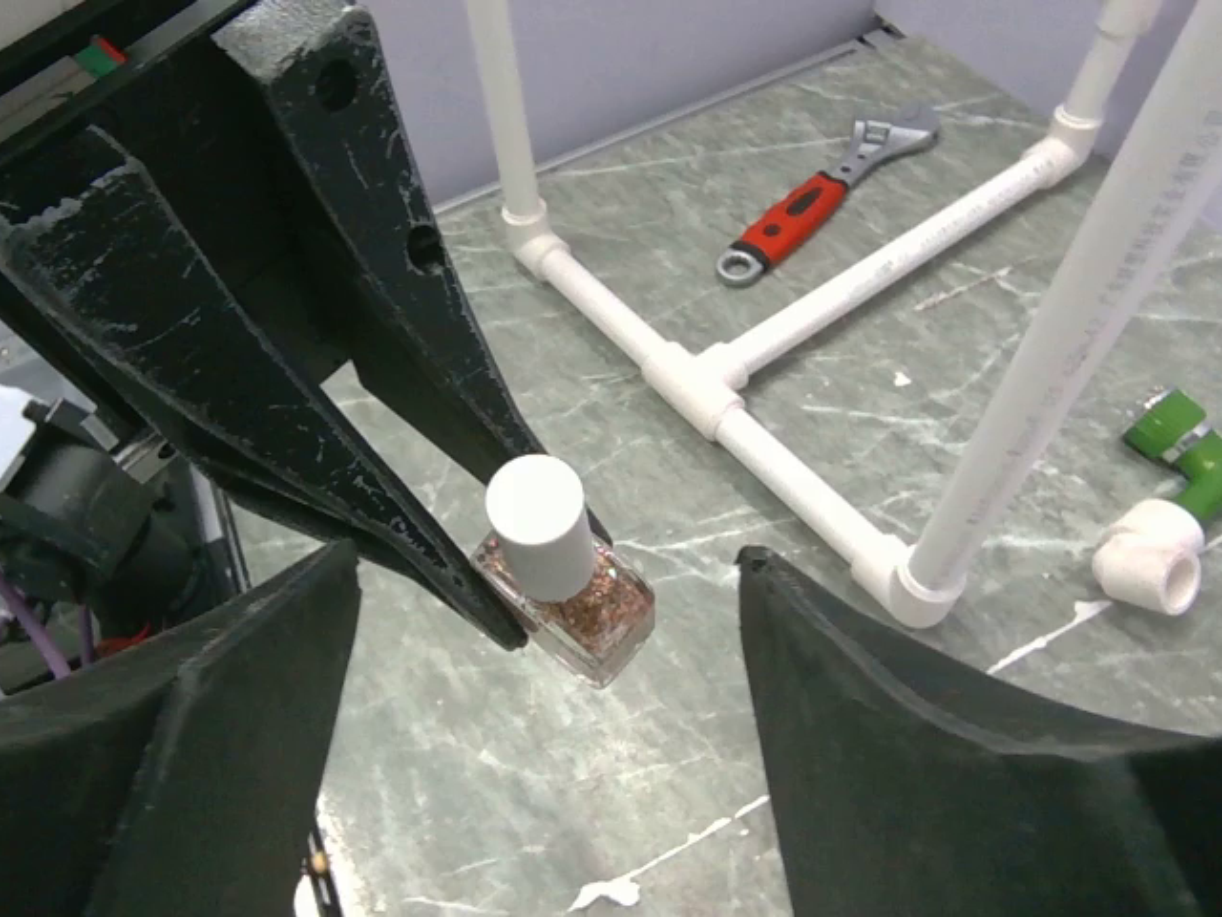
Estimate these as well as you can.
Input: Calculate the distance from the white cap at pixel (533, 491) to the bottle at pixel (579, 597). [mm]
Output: roughly 35 mm
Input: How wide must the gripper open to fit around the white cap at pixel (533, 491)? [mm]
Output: roughly 14 mm
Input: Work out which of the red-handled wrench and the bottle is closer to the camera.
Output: the bottle
